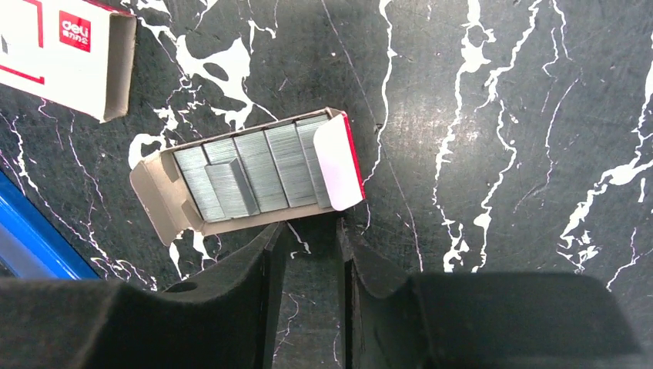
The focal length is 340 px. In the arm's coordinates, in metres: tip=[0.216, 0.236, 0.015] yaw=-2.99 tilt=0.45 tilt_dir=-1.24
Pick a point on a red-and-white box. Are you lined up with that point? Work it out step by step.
Red-and-white box: pixel (66, 38)
Going straight down, the gripper lands at: (310, 223)
Offset right in the picture: about -0.075 m
Offset up in the picture: about 0.077 m
Picture right, in the arm's axes = (cos(yaw), sin(yaw)) = (cos(-2.99), sin(-2.99)) = (-0.989, -0.151)
Picture up, in the arm's axes = (-sin(yaw), cos(yaw)) = (0.151, -0.989)
Move = offset right * picture right + offset up * picture up = -0.075 * (-0.989, -0.151) + 0.077 * (0.151, -0.989) = (0.086, -0.065) m
Goal = tip + move = (0.216, 0.236) + (0.086, -0.065) = (0.302, 0.171) m
Length of the move = sqrt(0.086^2 + (-0.065)^2) = 0.108 m
Lined up (within 0.02 m)? 0.108 >= 0.02, so no
